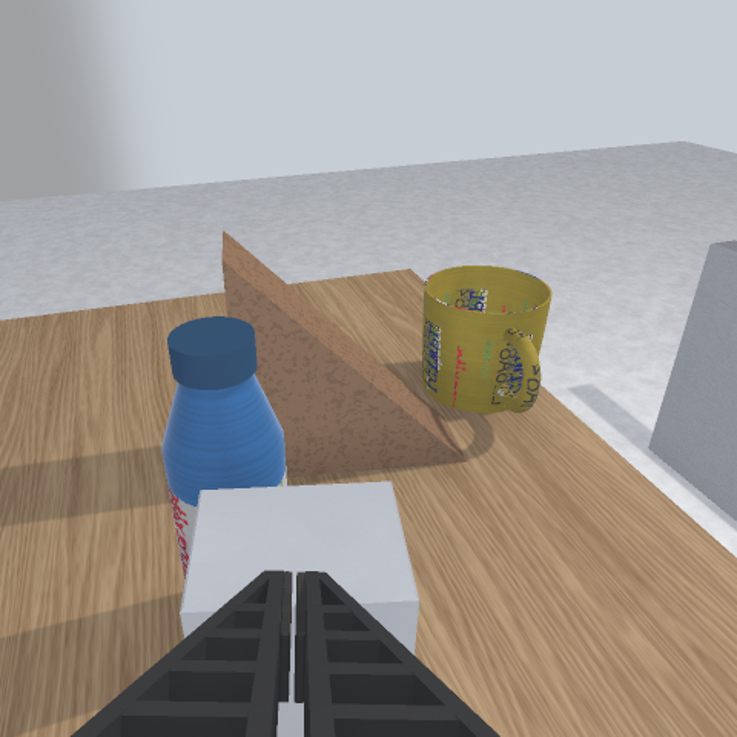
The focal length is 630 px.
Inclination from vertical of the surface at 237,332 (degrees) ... 90
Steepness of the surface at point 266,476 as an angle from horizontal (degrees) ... 90
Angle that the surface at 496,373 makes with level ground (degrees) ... 87
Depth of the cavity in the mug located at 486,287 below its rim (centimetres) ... 6.8
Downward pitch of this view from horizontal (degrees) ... 30
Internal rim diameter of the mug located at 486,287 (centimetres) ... 8.0
